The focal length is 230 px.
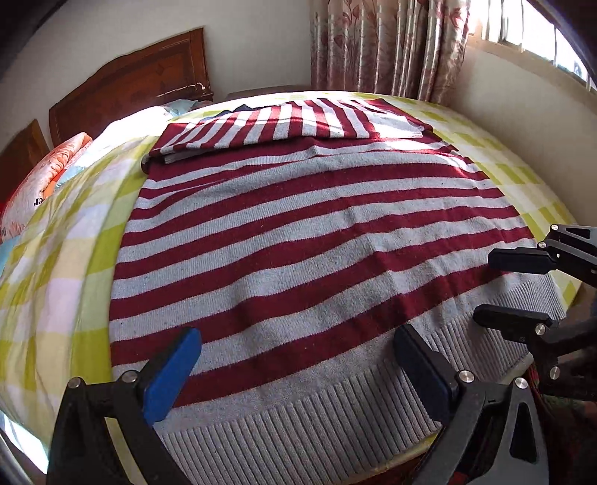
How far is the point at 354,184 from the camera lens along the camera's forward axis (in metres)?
0.186

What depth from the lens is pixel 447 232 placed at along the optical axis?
0.518 ft

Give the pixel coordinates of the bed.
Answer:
[56,261]

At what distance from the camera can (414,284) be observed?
129 millimetres

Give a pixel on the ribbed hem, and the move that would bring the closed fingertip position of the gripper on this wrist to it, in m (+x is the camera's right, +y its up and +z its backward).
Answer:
(317, 417), offset (0.010, -0.042, 0.038)

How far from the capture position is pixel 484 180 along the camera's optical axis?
0.206m

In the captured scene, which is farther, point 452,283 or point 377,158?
point 377,158

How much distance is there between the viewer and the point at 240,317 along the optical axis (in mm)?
120

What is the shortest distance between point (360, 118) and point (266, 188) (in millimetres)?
200

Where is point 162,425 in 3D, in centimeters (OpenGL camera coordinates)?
(-7.5, -9.1, -8.5)

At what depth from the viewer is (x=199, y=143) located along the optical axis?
8.67 inches

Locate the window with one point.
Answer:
(529, 33)

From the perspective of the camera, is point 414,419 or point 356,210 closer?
point 414,419

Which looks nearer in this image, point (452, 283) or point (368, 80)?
point (452, 283)

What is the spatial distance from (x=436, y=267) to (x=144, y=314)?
0.195m

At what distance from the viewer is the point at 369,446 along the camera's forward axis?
0.080m

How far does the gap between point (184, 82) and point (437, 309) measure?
176.8 cm

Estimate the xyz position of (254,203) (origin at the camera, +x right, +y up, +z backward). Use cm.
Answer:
(-3.4, 4.4, -17.2)

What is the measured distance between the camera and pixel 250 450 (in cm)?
8.1

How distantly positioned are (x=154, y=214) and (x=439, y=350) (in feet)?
0.782
